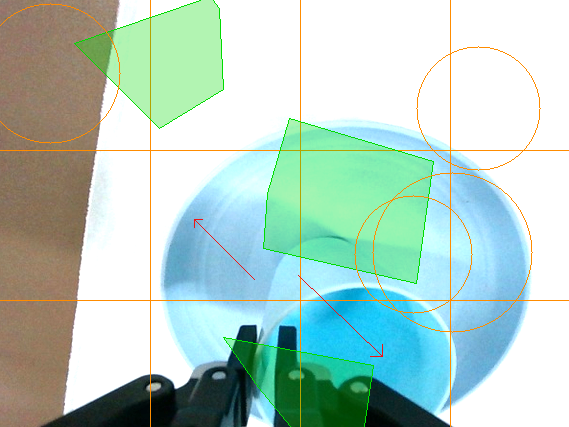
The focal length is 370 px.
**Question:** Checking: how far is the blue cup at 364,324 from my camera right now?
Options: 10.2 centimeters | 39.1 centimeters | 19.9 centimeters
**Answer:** 19.9 centimeters

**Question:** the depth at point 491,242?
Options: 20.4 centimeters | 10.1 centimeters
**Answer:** 20.4 centimeters

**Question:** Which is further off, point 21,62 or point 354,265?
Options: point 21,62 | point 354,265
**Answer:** point 21,62

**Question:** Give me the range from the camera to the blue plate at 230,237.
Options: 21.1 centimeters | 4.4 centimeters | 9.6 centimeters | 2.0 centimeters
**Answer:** 21.1 centimeters

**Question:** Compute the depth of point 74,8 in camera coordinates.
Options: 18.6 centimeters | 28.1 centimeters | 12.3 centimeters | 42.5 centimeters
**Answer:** 18.6 centimeters

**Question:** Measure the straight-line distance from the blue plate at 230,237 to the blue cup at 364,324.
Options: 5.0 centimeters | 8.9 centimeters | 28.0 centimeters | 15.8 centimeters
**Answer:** 8.9 centimeters

